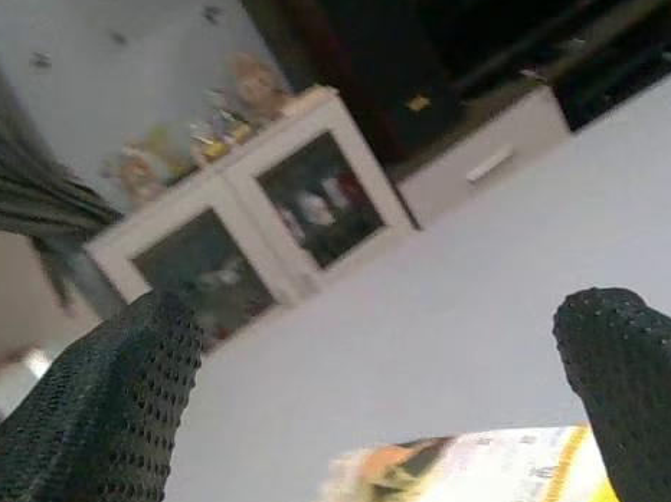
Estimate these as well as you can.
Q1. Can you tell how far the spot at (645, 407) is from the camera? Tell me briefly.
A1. The spot at (645, 407) has a depth from the camera of 0.077 meters.

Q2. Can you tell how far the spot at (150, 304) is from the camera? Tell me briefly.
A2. The spot at (150, 304) has a depth from the camera of 0.093 meters.

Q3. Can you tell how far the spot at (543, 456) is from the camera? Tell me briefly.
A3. The spot at (543, 456) has a depth from the camera of 0.197 meters.

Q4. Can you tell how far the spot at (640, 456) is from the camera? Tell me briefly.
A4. The spot at (640, 456) has a depth from the camera of 0.078 meters.

